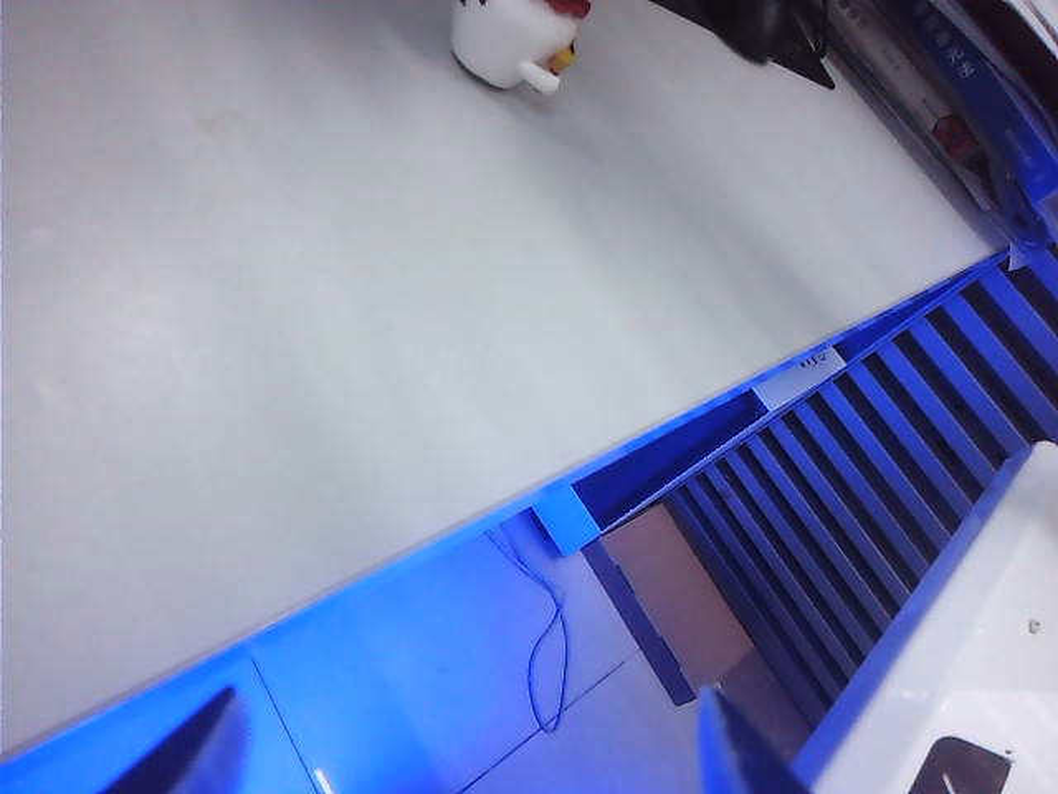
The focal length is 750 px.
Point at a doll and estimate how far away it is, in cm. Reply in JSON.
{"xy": [505, 37], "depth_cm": 29.5}
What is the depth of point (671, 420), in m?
0.271
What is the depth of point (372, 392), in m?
0.210
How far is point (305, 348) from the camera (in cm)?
20.6
